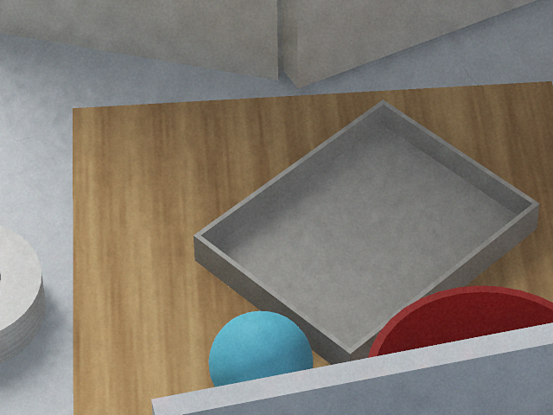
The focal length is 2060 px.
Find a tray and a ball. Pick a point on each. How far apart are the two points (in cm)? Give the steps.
Tray: at (365, 231), depth ~ 85.4 cm
Ball: at (257, 348), depth ~ 76.5 cm
Offset across the image ~ 6.1 cm
Depth offset = 85.4 - 76.5 = 8.9 cm
Total distance = sqrt(offset across the image**2 + depth offset**2) = sqrt(6.1**2 + 8.9**2) = 10.8 cm
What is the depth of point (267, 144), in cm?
89.4
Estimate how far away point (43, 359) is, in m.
0.81
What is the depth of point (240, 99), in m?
0.91
